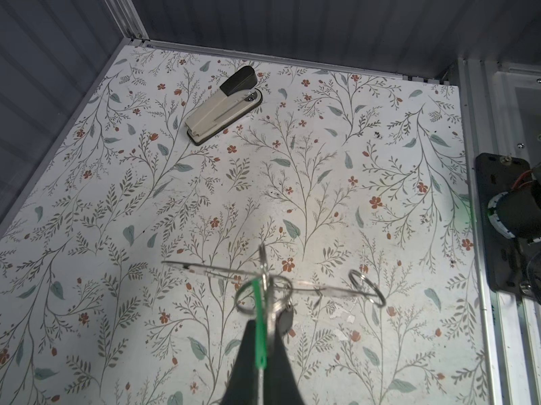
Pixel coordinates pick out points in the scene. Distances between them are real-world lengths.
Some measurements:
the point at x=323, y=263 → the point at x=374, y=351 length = 11.3 cm.
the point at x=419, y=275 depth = 32.0 cm.
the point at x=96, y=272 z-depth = 32.4 cm.
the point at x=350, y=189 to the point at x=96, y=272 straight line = 40.3 cm.
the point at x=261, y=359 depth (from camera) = 7.3 cm.
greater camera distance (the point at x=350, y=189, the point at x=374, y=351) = The point at x=350, y=189.
